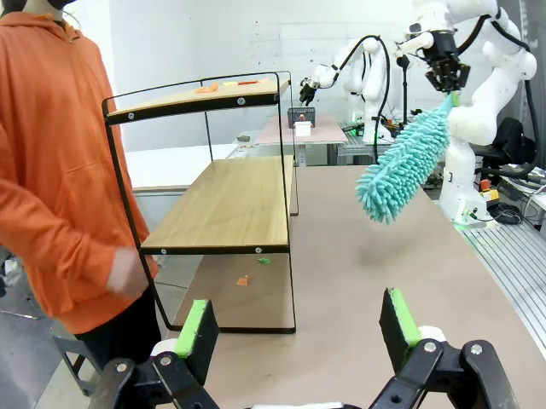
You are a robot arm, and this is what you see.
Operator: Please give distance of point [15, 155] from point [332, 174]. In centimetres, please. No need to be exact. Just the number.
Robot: 94
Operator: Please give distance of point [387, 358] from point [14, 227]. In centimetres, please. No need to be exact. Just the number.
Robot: 57
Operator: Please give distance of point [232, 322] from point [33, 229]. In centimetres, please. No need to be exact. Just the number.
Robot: 35
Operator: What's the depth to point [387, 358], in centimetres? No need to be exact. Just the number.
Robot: 38
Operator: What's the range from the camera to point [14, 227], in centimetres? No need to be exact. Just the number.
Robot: 34
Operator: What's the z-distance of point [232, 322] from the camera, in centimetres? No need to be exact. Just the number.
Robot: 47
